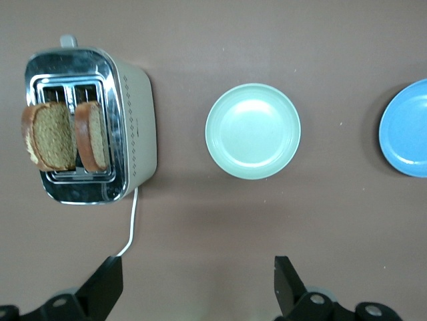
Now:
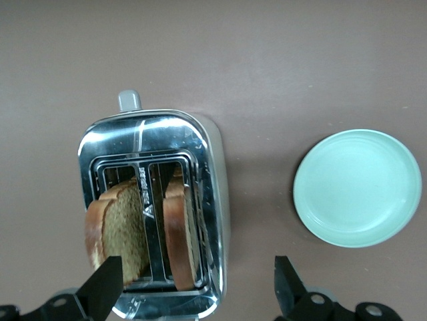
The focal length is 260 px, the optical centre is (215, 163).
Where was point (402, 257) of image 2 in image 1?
[292, 192]
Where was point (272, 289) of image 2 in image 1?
[191, 214]
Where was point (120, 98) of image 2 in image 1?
[61, 40]
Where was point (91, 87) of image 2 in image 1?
[52, 39]
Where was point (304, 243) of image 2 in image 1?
[216, 177]
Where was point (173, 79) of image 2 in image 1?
[117, 37]
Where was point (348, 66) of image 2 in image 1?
[253, 35]
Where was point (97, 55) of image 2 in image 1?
[57, 12]
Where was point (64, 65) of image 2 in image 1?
[29, 18]
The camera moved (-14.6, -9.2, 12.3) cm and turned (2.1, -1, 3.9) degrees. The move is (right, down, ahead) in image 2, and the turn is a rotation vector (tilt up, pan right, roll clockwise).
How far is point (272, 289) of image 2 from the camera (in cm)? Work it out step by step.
Match in image 1: (191, 214)
Lens distortion: small
Corrected for the turn = (191, 214) rotated by (-2.1, 1, -3.9) degrees = (199, 225)
Shift in x = 199 − 272 = -73 px
Pixels from centre = 199 − 215 = -16 px
Depth = (focal length × move right − pixels from centre × move ahead) ÷ shift = (260 × (-14.6) − (-16) × 12.3) ÷ (-73) = (-3796 − (-196.8)) ÷ (-73) = -3599.2 ÷ (-73) = 49.3 cm
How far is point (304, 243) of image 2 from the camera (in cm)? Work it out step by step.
Match in image 1: (216, 177)
Lens distortion: small
Corrected for the turn = (216, 177) rotated by (-2.1, 1, -3.9) degrees = (222, 186)
Shift in x = 222 − 304 = -82 px
Pixels from centre = 222 − 215 = 7 px
Depth = (focal length × move right − pixels from centre × move ahead) ÷ shift = (260 × (-14.6) − 7 × 12.3) ÷ (-82) = (-3796 − 86.1) ÷ (-82) = -3882.1 ÷ (-82) = 47.3 cm
